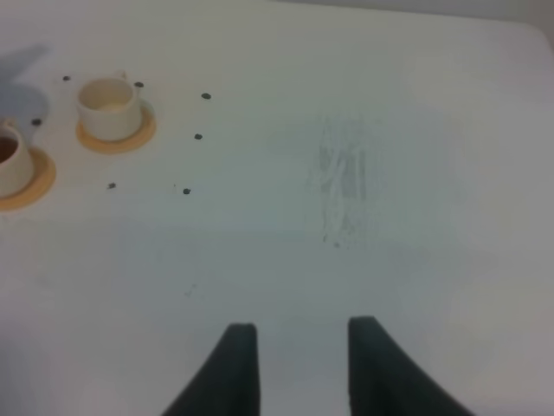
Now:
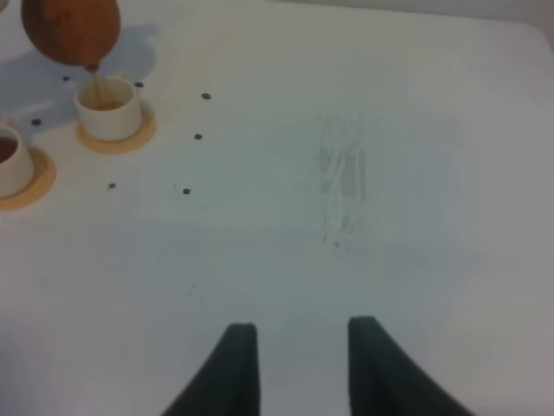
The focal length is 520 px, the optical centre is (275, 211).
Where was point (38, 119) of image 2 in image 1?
[38, 119]
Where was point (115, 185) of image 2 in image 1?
[115, 184]
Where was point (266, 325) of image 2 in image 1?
[265, 324]
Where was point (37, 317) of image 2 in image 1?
[37, 317]
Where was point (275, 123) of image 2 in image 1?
[275, 123]
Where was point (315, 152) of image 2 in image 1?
[315, 152]
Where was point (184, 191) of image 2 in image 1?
[184, 192]
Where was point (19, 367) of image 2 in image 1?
[19, 368]
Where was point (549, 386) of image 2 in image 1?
[548, 387]
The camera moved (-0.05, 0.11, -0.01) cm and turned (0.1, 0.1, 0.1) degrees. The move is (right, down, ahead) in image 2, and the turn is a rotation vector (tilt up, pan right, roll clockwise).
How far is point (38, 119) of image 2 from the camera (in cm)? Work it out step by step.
Match in image 1: (38, 119)
Lens distortion: small
Corrected for the turn = (38, 119) rotated by (-0.1, -0.1, -0.1) degrees = (37, 120)
Shift in x = 37 − 38 = -1 px, too small to triangulate
Depth by eye ≈ 48.2 cm
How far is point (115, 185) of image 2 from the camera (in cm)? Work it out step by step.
Match in image 1: (115, 184)
Lens distortion: small
Corrected for the turn = (115, 184) rotated by (-0.1, -0.1, -0.1) degrees = (114, 185)
Shift in x = 114 − 115 = -1 px, too small to triangulate
Depth by eye ≈ 43.6 cm
